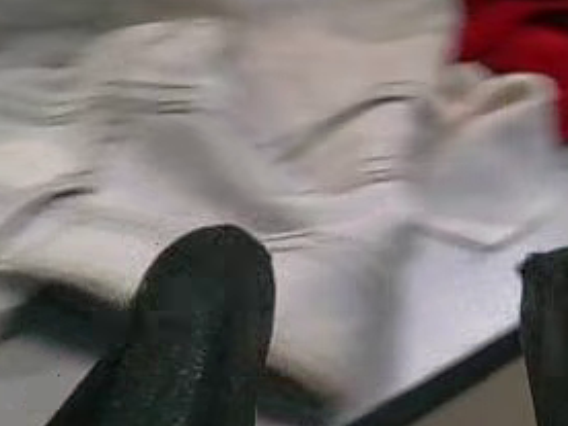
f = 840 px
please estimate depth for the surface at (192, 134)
250 millimetres
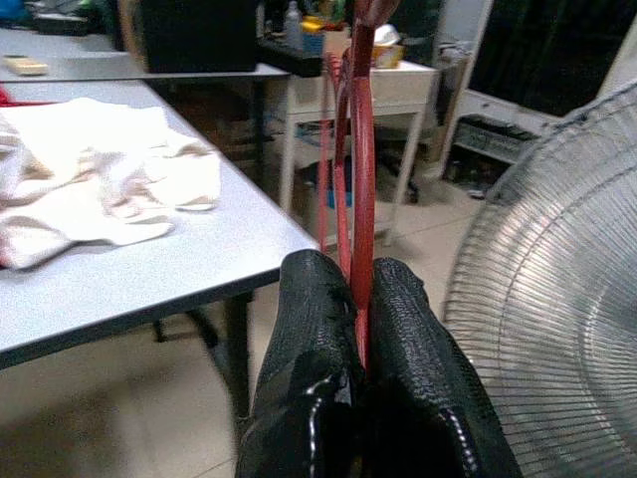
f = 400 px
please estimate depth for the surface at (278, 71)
1031 millimetres
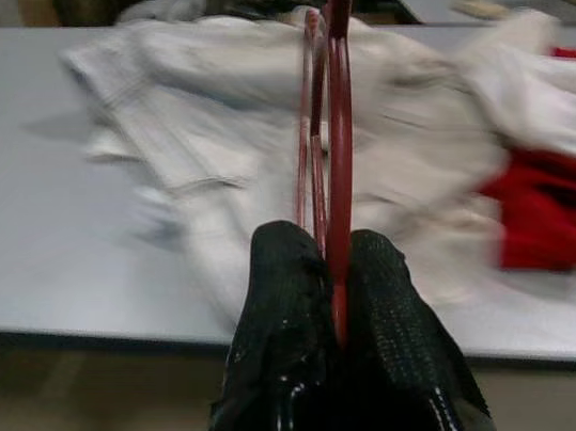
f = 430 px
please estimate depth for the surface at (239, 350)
63 millimetres
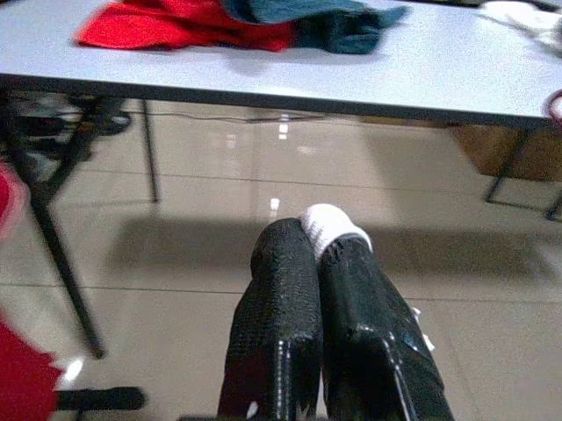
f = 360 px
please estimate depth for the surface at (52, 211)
593 millimetres
